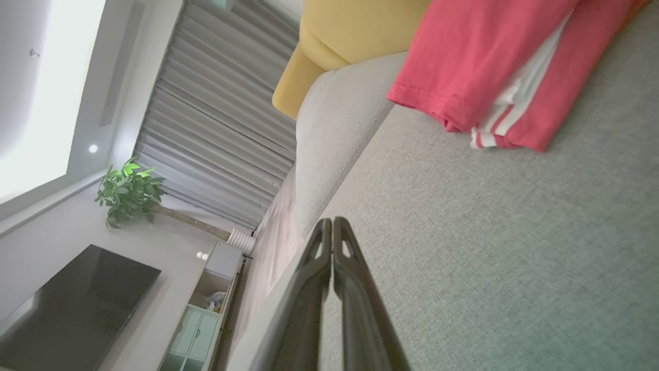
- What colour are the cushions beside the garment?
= Yellow
- How far is the surface at (277, 80) from me, looking through this camera (m)? Digits only.
= 3.35
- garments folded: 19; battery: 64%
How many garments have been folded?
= 19 garments
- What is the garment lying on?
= It is lying on a fabric sofa.
- Give me the range from the camera to the potted plant at (128, 190). Measure in m. Digits only.
= 2.87
- Estimate depth: the surface at (109, 150). Measure in m. Digits only.
= 3.47
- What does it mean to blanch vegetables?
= Boil briefly, then chill in ice water
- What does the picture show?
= A tilted view of a living room, with a gripper over a grey sofa that has a red garment and yellow cushions on it.
